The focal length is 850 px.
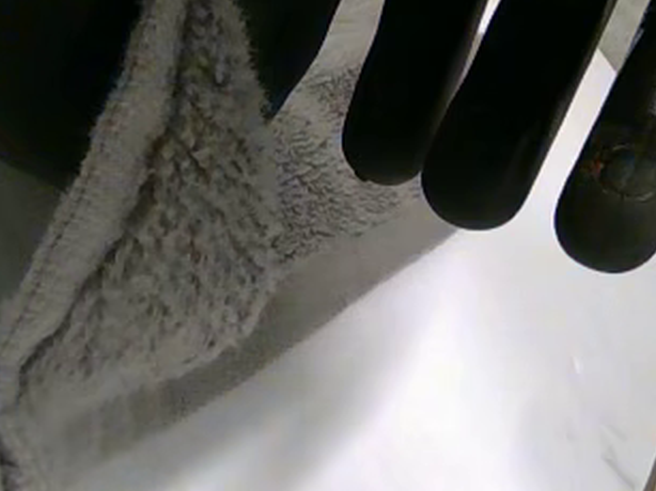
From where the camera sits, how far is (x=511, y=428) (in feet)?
0.832

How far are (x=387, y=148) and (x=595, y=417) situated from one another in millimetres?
196

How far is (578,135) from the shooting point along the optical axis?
0.455m

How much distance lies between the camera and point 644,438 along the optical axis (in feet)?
1.021

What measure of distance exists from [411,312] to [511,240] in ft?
0.294

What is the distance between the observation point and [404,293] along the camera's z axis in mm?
252

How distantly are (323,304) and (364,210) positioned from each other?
0.045 metres

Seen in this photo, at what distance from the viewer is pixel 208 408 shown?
178 mm

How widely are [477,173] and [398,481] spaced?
0.354ft

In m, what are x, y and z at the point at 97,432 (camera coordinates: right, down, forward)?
(-0.042, 0.034, 0.156)

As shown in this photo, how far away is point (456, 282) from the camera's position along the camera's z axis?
0.277 m

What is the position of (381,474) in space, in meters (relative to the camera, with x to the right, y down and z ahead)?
(0.013, 0.056, 0.203)

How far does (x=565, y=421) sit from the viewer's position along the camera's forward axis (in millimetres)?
277

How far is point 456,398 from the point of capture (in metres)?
0.242

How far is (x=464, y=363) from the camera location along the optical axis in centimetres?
25.5

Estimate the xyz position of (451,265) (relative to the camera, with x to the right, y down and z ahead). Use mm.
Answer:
(42, 7, 281)

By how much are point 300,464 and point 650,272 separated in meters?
0.290

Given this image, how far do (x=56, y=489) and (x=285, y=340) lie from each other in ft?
0.240
